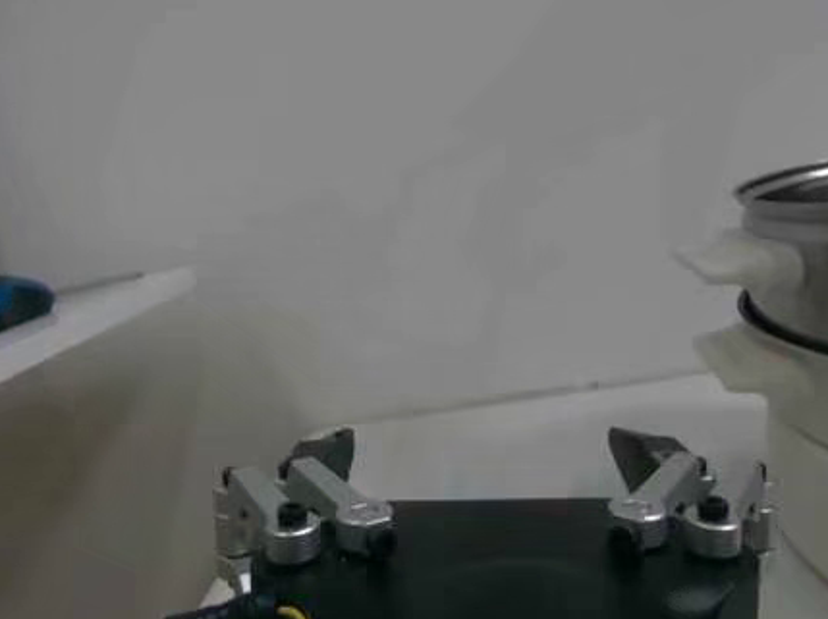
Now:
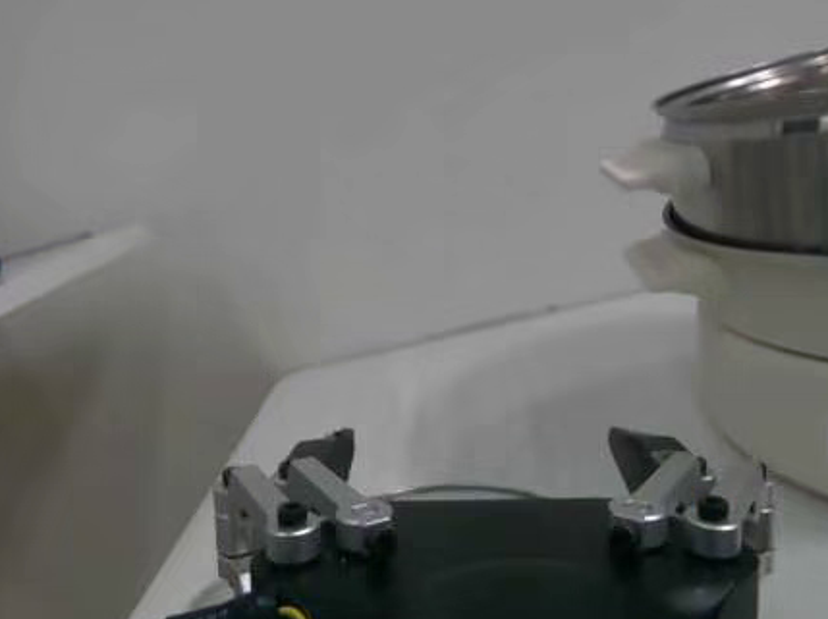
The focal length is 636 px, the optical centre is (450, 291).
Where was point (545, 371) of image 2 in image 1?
[591, 454]
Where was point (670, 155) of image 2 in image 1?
[759, 252]
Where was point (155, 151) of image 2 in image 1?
[213, 198]
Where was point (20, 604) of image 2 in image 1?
out of view
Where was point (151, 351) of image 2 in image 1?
[185, 396]
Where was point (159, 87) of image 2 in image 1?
[223, 137]
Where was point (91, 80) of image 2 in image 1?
[159, 125]
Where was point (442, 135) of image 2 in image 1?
[499, 203]
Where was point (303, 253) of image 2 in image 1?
[348, 310]
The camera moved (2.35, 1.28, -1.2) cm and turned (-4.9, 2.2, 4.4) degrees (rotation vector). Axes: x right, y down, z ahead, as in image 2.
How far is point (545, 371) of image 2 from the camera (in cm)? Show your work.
In image 1: (591, 454)
Lens distortion: small
Corrected for the turn = (591, 454) rotated by (4.9, -2.2, -4.4) degrees = (573, 386)
Disparity in x = 573 - 545 = 28 px
Pixels from centre = 573 - 450 = 123 px
Depth = (focal length × move right - pixels from centre × move ahead) / disparity = (636 × 2.35 - 123 × (-1.2)) / 28 = (1494.6 - (-147.6)) / 28 = 1642.2 / 28 = 58.6 cm
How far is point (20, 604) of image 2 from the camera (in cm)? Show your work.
In image 1: out of view, so can't triangulate
Estimated depth ≈ 83.5 cm
